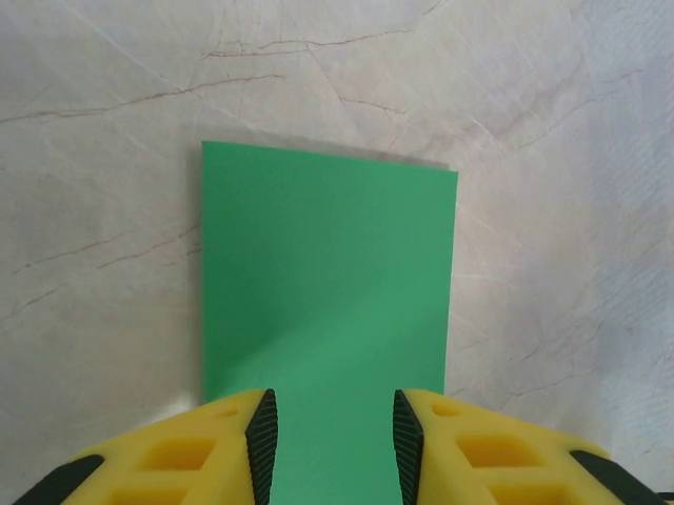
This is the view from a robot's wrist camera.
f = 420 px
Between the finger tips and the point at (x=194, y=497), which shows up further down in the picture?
In the picture, the point at (x=194, y=497) appears further down.
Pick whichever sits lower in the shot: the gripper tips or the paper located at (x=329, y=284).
The gripper tips are lower in the shot.
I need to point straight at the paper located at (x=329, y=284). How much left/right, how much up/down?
The move is 1 mm to the left and 10 mm up.
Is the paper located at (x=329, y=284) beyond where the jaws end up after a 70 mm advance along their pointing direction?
no
